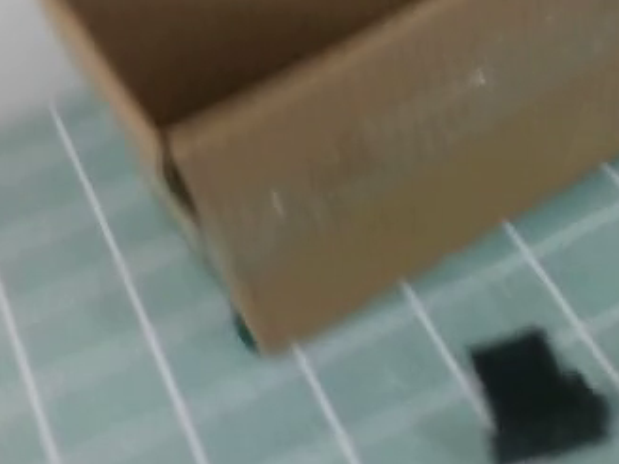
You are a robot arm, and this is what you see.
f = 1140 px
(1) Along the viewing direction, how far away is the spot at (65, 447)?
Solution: Roughly 41.9 cm
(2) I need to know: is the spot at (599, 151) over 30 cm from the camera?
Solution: Yes
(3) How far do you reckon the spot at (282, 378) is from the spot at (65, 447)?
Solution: Roughly 8.1 cm
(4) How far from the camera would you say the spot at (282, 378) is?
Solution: Roughly 42.1 cm
